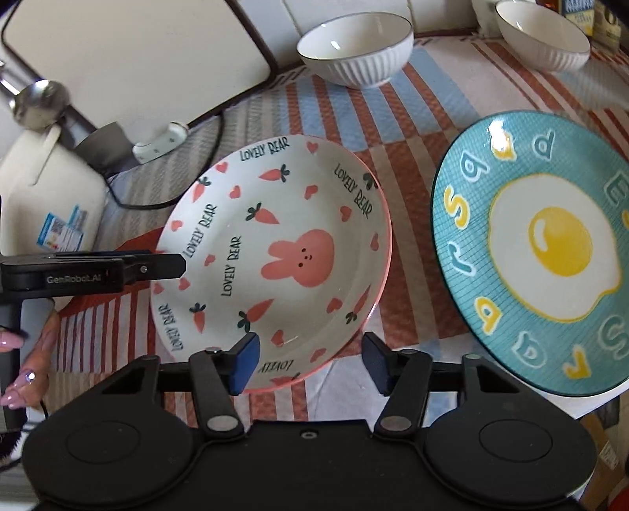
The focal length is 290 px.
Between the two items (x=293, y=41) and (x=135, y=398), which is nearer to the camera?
(x=135, y=398)

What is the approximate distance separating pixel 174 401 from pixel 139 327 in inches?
3.57

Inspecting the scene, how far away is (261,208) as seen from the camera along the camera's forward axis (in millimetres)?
239

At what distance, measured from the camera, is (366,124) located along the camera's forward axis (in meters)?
0.24

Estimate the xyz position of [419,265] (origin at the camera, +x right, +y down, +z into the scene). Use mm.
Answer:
(71, -6, 182)

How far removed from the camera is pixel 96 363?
27.6cm

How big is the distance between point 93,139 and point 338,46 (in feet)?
1.20

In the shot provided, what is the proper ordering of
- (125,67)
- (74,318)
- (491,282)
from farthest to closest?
(74,318)
(125,67)
(491,282)

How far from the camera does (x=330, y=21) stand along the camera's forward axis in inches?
9.27

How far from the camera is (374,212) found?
17.8cm

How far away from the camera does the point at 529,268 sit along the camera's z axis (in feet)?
0.48

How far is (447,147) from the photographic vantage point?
20.1 cm

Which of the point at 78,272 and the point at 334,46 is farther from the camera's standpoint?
the point at 334,46

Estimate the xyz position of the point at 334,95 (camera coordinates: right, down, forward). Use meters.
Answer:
(0.027, -0.187, 0.267)

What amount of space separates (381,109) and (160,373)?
268mm

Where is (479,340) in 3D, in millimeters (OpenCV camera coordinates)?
(84, 33, 125)

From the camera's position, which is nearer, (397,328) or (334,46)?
(397,328)

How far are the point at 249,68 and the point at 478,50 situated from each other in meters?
0.28

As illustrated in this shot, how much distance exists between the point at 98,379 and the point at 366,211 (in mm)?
341

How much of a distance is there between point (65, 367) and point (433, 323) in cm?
46.9

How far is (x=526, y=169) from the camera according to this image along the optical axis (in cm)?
16.2

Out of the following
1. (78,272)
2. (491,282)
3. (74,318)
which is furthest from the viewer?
(74,318)

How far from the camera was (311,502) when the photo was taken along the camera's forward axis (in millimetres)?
38
